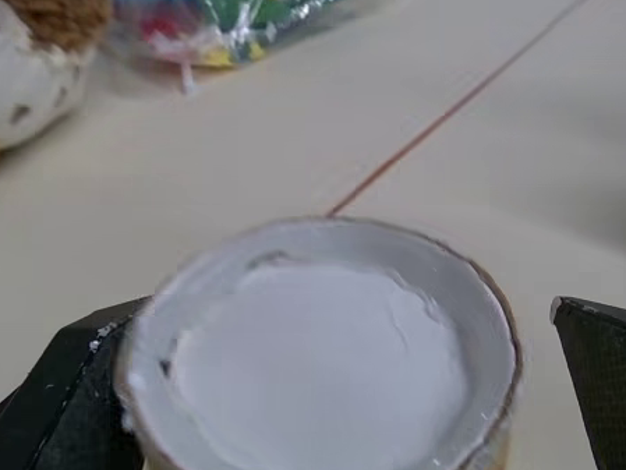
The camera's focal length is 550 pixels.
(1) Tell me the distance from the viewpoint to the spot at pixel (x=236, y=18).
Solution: It's roughly 34.0 cm from the lens.
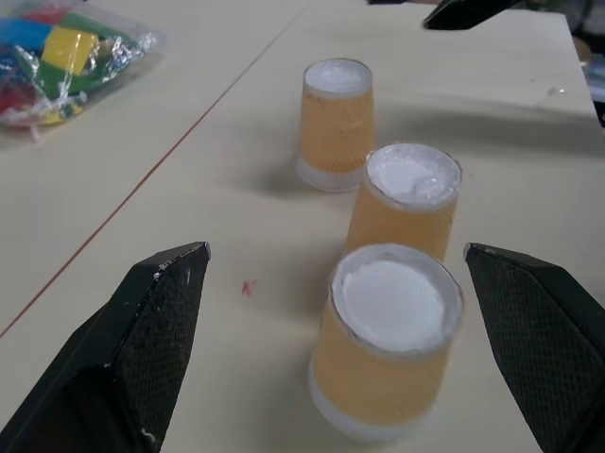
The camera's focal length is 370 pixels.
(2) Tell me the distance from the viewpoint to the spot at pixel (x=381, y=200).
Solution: It's roughly 19.9 cm from the lens.
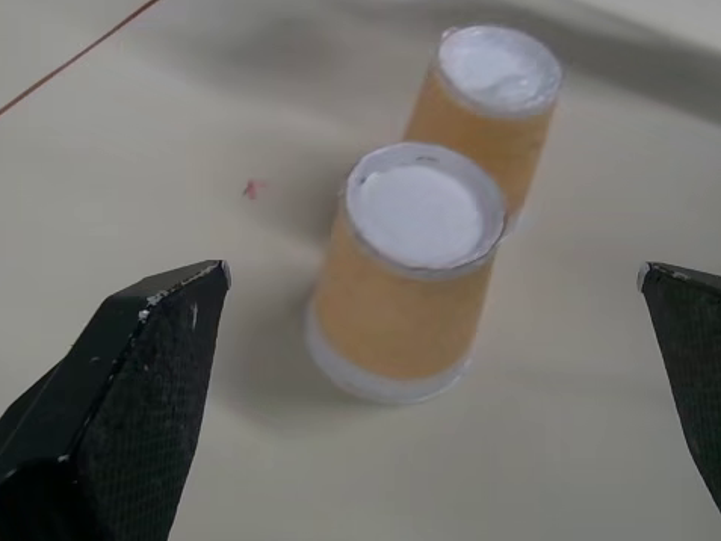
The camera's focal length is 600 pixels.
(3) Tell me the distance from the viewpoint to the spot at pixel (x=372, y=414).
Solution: It's roughly 24.3 cm from the lens.
